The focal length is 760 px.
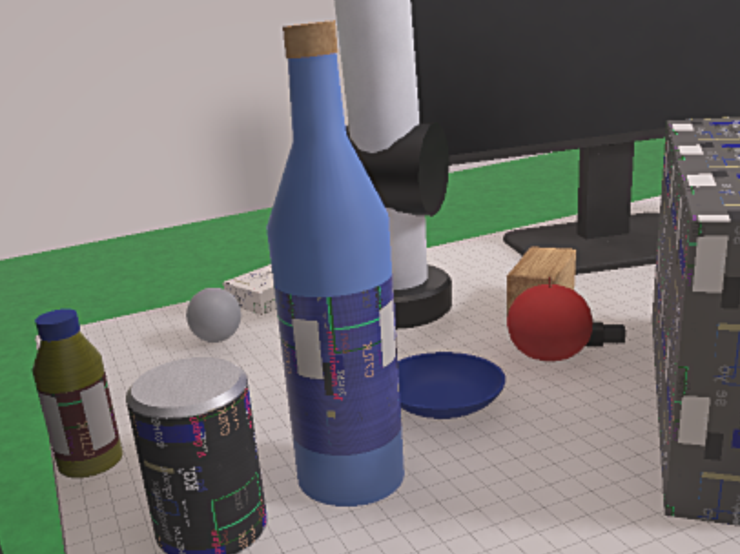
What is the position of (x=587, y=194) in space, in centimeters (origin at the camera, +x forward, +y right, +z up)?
(95.7, 25.8, 9.8)

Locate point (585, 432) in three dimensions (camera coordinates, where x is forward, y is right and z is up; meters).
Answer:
(0.572, 0.156, -0.115)

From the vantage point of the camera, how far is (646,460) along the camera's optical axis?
536 millimetres

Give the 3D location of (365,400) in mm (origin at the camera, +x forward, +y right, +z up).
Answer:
(477, -4, -78)

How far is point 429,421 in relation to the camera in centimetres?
59.9

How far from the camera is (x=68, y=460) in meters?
0.54

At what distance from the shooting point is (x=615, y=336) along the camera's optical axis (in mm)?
701

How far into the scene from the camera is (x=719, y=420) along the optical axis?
44.8cm

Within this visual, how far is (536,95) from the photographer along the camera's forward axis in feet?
2.94

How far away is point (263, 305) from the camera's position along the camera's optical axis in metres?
0.83

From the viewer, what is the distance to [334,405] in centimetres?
47.4

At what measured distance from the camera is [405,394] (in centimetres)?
63.2
